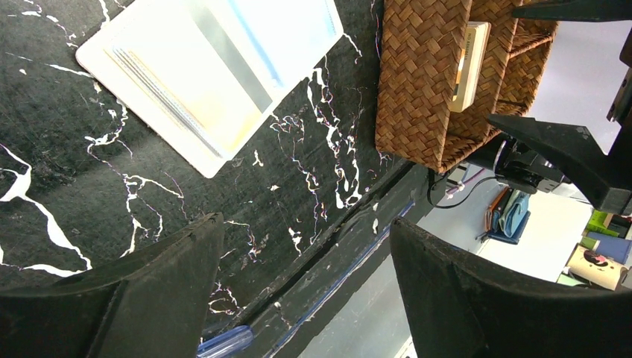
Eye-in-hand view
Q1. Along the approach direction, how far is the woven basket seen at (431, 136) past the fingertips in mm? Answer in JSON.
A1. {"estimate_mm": 138}

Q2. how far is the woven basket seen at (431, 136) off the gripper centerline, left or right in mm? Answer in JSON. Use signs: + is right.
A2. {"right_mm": 113}

